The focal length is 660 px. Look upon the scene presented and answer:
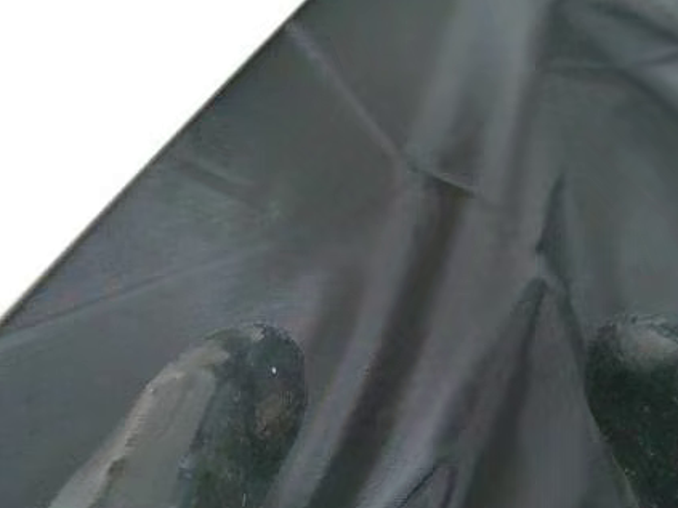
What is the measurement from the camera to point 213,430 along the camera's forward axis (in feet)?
0.224

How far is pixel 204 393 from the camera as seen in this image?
0.242 feet

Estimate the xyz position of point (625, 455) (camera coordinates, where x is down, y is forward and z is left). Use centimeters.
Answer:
(2.8, 8.6, -4.0)

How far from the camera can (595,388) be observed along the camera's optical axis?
97mm

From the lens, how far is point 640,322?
0.089 metres

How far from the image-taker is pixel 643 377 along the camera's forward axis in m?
0.080

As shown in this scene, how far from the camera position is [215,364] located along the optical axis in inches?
3.15

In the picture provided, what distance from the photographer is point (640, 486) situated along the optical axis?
0.265ft

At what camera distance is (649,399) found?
0.078 metres

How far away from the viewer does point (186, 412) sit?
7.1cm
